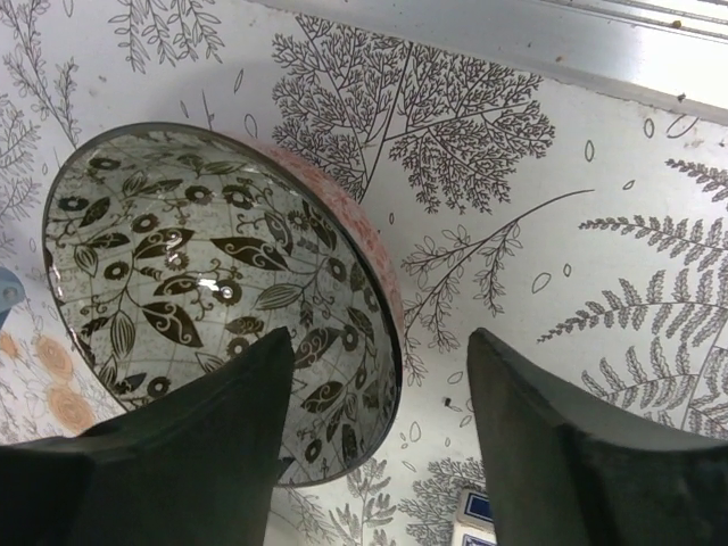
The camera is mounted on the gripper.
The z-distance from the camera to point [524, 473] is 9 centimetres.
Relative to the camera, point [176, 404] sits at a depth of 9 centimetres.
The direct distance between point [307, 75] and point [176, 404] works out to 11 centimetres.
